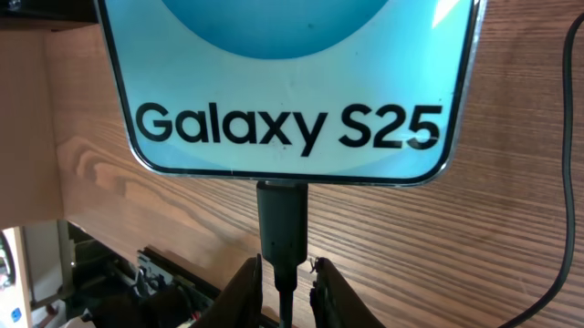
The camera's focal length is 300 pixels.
how about the surface at (136, 67), is it farther than 2 centimeters from the camera
Options: Yes | No
=> Yes
Is the distance from the camera to the surface at (266, 297) greater than the distance to the surface at (146, 52)?
Options: No | Yes
=> Yes
Need depth of the surface at (73, 148) from the camera.
Options: 149 centimeters | 69 centimeters | 32 centimeters | 15 centimeters
=> 69 centimeters
distance the surface at (146, 52) and the surface at (440, 81)
Options: 6 centimeters | 9 centimeters
=> 6 centimeters
Find the real distance, not the image one, between the surface at (266, 297) and the surface at (136, 67).
Options: 39 centimeters | 73 centimeters | 21 centimeters | 12 centimeters
=> 39 centimeters
At what distance from the camera does the surface at (525, 222) appear?
Options: 11 centimeters | 23 centimeters
=> 23 centimeters
What's the distance from my viewpoint to the surface at (439, 280)?
Options: 9 centimeters | 15 centimeters | 27 centimeters | 48 centimeters
=> 27 centimeters
